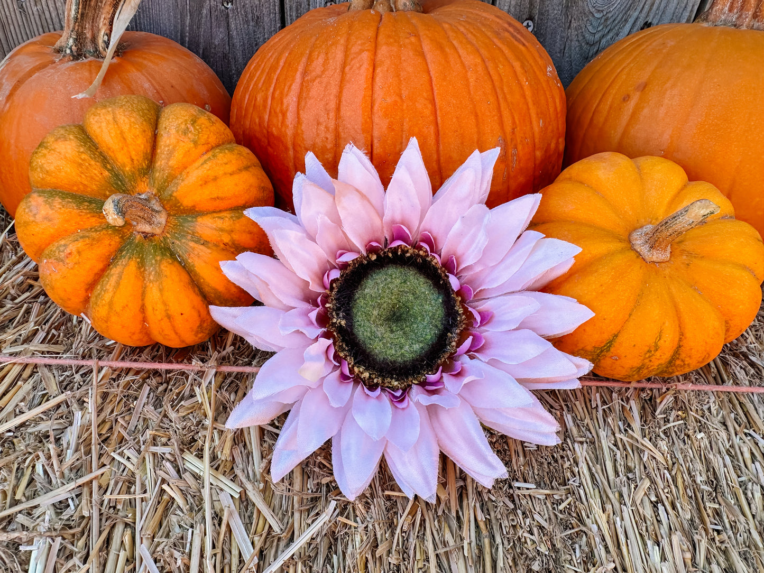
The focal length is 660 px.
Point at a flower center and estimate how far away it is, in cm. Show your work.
Position in the image: (393, 317)
Endpoints: (392, 389), (399, 245)
Size in the image = sqrt((399 - 392)**2 + (389 - 245)**2) = 144 px
Real size ~ 5.9 cm
Depth = focal length * real size / size in the image = 660 * 5.9 / 144 = 27.0 cm
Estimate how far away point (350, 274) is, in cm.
27.8
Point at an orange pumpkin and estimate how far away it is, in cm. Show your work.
Position in the image: (142, 219)
Endpoints: (130, 95), (154, 341)
Size in the image = sqrt((154 - 130)**2 + (341 - 95)**2) = 247 px
Real size ~ 11.1 cm
Depth = focal length * real size / size in the image = 660 * 11.1 / 247 = 29.7 cm
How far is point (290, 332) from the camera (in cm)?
26.2
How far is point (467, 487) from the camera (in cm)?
27.9
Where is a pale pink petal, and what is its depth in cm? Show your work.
Position in the image: (547, 367)
Endpoints: (489, 363), (590, 365)
Size in the image = sqrt((590 - 489)**2 + (365 - 363)**2) = 101 px
Real size ~ 4.0 cm
Depth = focal length * real size / size in the image = 660 * 4.0 / 101 = 26.1 cm
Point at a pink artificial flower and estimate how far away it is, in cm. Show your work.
Position in the image: (403, 322)
Endpoints: (210, 310), (586, 319)
Size in the image = sqrt((586 - 210)**2 + (319 - 310)**2) = 376 px
Real size ~ 15.3 cm
Depth = focal length * real size / size in the image = 660 * 15.3 / 376 = 26.9 cm
